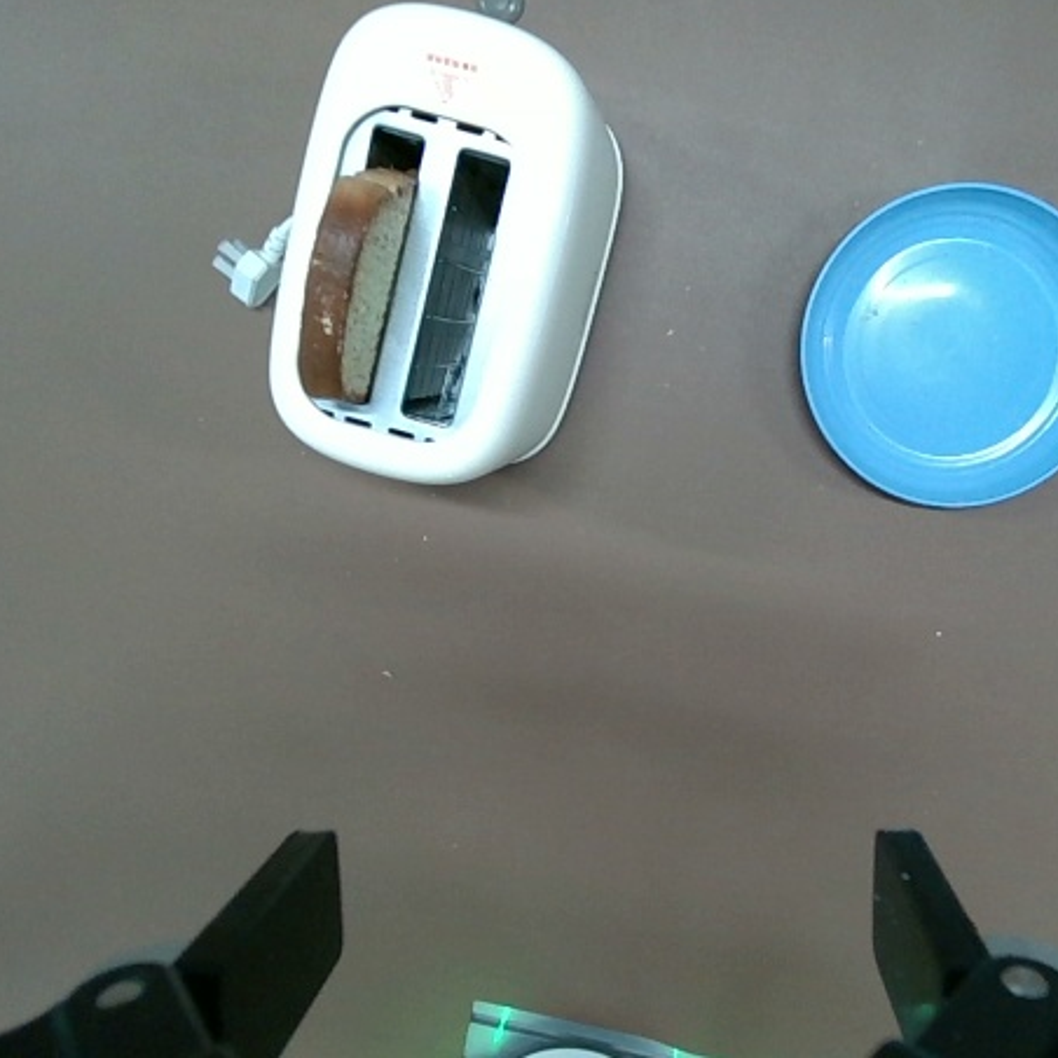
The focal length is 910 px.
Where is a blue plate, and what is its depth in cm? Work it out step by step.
Position in the image: (965, 321)
Opposite edges: (960, 183), (960, 506)
Size in the image = 506 − 183 = 323 px
Actual size ≈ 19.8 cm
Depth = focal length × actual size ÷ size in the image = 910 × 19.8 ÷ 323 = 55.8 cm
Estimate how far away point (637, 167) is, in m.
0.569
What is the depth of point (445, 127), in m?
0.419
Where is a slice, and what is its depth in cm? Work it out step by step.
Position in the image: (366, 216)
Opposite edges: (325, 396), (375, 170)
Size in the image = √((375 − 325)² + (396 − 170)²) = 231 px
Actual size ≈ 10.2 cm
Depth = focal length × actual size ÷ size in the image = 910 × 10.2 ÷ 231 = 40.2 cm
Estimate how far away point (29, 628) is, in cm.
63.4
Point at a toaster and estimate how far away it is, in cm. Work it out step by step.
Position in the image: (450, 97)
Opposite edges: (396, 478), (498, 19)
Size in the image = √((498 − 396)² + (478 − 19)²) = 470 px
Actual size ≈ 21.8 cm
Depth = focal length × actual size ÷ size in the image = 910 × 21.8 ÷ 470 = 42.2 cm
